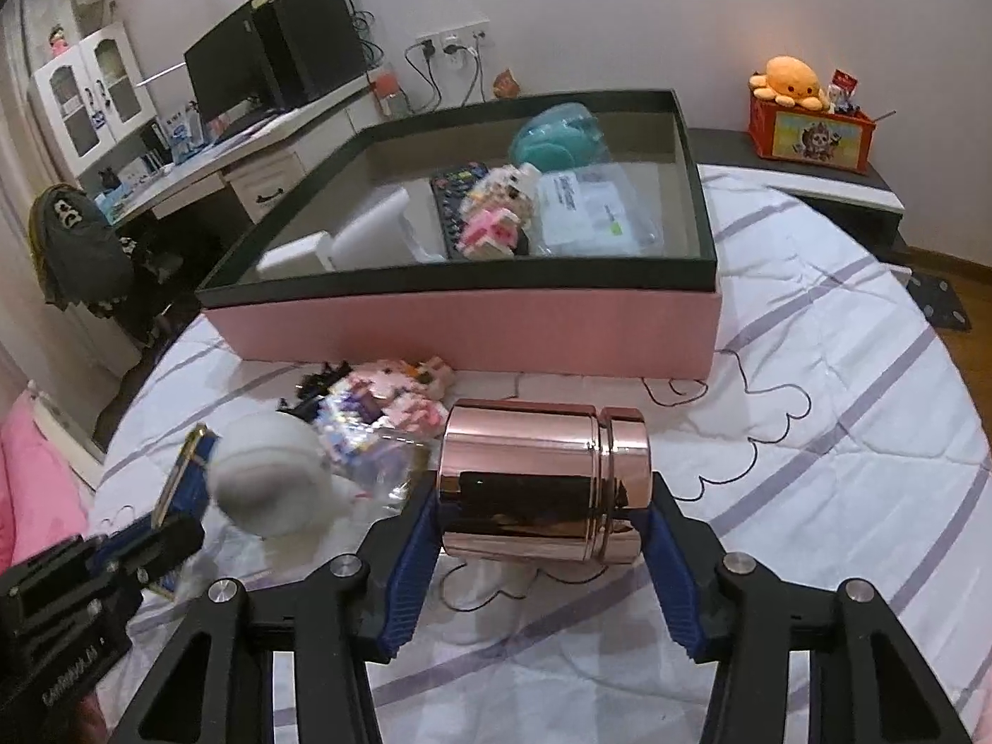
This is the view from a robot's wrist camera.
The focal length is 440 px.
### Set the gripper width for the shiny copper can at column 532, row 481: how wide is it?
2.0 inches.

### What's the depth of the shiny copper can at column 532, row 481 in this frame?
3.9 inches.

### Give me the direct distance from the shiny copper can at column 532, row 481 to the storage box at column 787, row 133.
45.5 inches.

